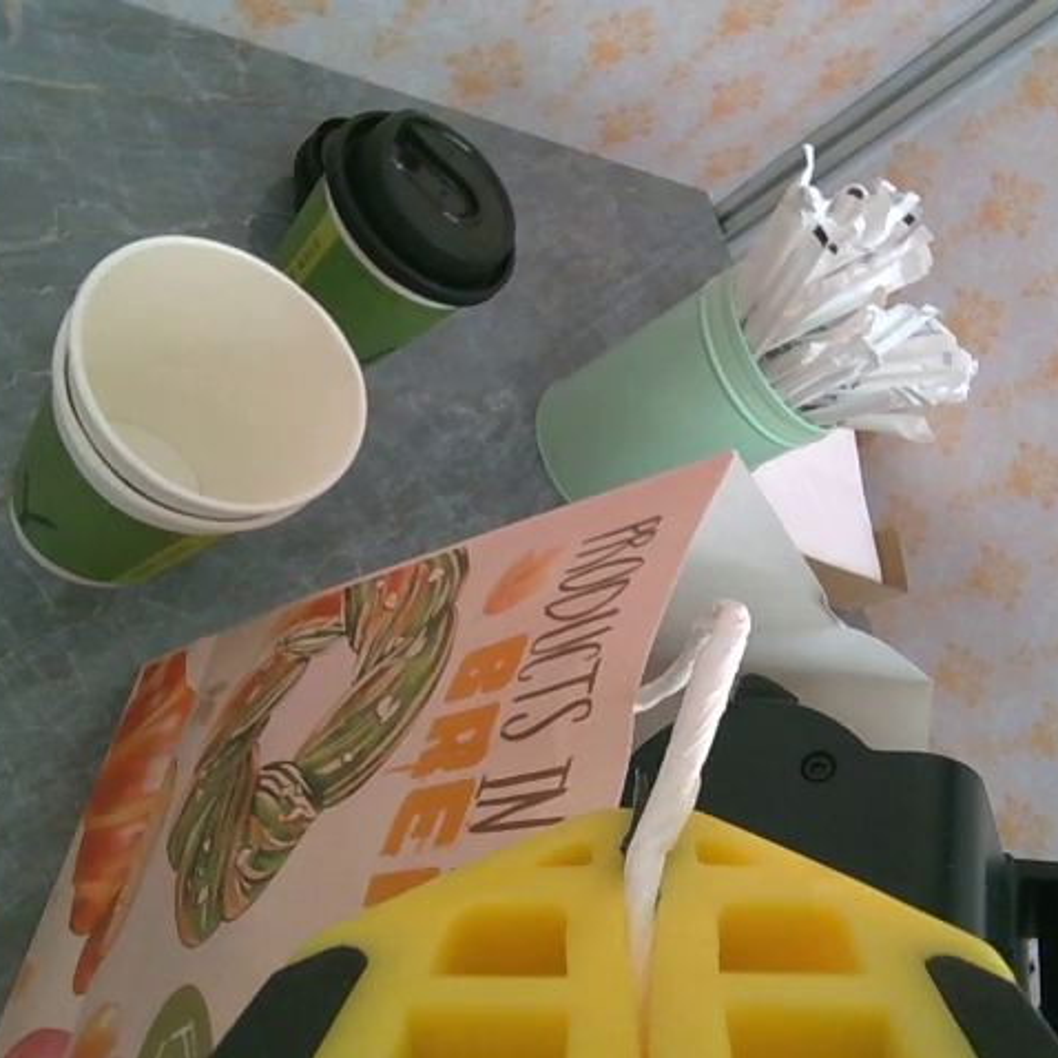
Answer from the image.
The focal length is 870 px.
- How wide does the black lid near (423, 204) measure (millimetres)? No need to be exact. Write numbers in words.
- Eighty-nine millimetres
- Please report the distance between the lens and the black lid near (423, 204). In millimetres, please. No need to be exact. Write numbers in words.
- Three hundred fifty-one millimetres
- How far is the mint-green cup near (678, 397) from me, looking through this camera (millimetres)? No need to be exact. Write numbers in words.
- Four hundred sixty-three millimetres
